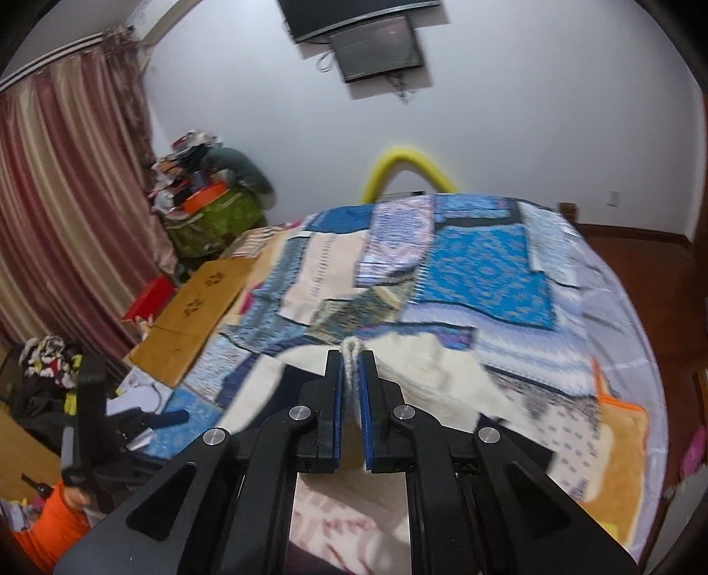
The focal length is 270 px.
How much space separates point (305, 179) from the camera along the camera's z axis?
1.545 m

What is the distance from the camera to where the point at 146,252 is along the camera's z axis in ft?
4.793

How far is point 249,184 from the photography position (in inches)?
61.30

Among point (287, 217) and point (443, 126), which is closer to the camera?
point (443, 126)

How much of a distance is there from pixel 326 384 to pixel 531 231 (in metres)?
0.575

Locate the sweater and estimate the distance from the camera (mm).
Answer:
[425, 376], 293 mm

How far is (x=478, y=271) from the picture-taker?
47.9cm

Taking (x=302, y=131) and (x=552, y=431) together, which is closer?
(x=552, y=431)

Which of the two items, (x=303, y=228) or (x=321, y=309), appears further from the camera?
(x=303, y=228)

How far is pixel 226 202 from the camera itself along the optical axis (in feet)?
4.884

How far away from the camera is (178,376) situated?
23.29 inches

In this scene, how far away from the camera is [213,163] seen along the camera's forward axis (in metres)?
1.360

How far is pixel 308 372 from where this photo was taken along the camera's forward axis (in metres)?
0.359

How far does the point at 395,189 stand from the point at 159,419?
146.1 centimetres

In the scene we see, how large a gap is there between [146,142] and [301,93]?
129.0 centimetres

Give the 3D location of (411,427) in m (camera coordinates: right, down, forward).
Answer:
(0.019, 0.039, 0.072)

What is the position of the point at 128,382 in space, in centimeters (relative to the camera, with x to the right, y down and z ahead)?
(-81.0, 33.2, 74.3)

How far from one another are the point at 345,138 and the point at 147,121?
1.602m
